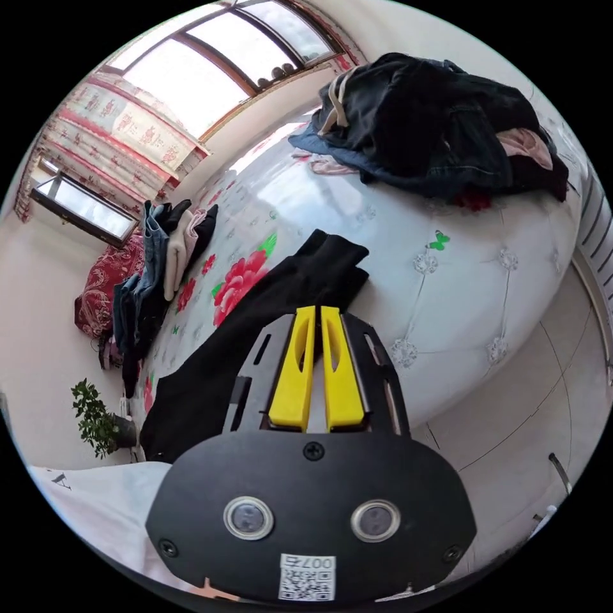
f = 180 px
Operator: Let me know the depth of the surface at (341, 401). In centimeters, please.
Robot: 6.5 cm
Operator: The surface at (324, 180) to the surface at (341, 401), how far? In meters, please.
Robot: 0.467 m
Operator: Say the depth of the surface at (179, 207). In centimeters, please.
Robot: 52.5 cm
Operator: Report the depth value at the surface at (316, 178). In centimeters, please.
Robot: 38.4 cm
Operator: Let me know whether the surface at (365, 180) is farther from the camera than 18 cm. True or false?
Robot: true
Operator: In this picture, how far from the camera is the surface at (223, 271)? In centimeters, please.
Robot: 45.3 cm
